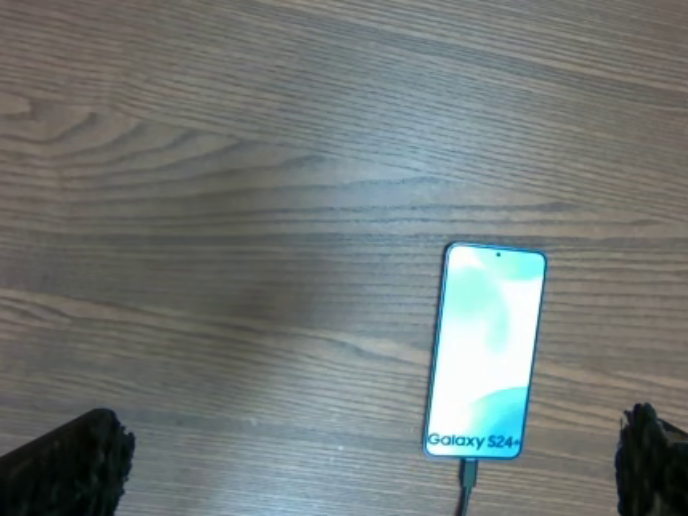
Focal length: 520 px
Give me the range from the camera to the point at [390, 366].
14.8 inches
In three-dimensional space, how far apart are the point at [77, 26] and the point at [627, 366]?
18.0 inches
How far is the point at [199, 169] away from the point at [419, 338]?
7.6 inches
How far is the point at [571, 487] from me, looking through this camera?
15.7 inches
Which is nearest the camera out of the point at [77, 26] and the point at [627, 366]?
the point at [77, 26]
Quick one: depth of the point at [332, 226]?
14.3 inches
